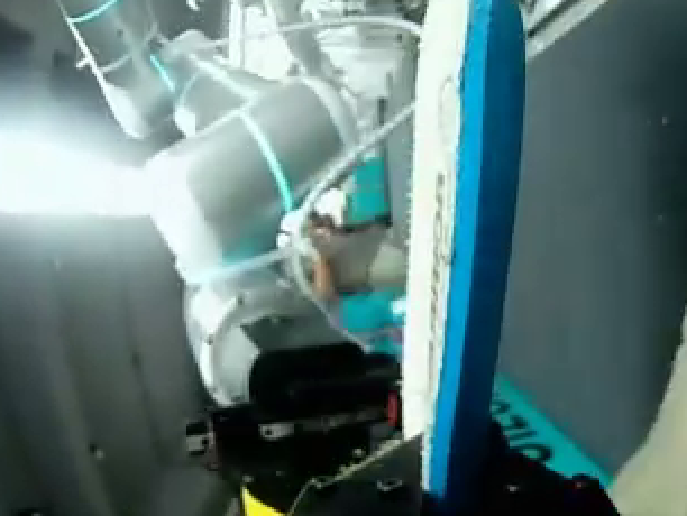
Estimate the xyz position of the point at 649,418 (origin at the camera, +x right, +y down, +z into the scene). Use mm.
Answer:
(215, 118, 276)

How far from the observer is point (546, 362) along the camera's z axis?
0.481m

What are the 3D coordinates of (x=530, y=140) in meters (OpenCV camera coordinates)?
(0.194, -0.127, 0.463)

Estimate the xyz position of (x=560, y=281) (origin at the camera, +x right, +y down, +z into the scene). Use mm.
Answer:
(210, 23, 429)

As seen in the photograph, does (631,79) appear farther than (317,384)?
Yes

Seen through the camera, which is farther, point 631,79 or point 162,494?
point 162,494

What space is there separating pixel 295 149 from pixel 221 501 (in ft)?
17.004

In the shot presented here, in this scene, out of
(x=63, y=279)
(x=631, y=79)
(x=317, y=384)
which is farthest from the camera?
(x=63, y=279)

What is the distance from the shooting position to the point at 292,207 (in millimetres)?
366

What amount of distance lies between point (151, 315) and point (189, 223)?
463.1 cm

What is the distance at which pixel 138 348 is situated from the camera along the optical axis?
421.2 cm

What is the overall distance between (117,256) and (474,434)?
447.4 cm

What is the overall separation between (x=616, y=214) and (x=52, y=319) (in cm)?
368.1

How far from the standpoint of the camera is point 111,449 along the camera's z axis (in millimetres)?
3496

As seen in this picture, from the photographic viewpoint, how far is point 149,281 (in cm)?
455.3

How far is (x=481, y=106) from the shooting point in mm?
71

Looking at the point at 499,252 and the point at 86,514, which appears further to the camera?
the point at 86,514

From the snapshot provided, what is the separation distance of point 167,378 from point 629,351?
4.993 m

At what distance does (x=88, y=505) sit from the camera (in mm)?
2994

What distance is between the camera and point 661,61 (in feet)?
0.736

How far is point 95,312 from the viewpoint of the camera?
11.840 ft

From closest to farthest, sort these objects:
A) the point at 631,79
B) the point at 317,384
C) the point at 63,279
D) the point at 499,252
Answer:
the point at 499,252 < the point at 317,384 < the point at 631,79 < the point at 63,279

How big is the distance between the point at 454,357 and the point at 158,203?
0.304 metres
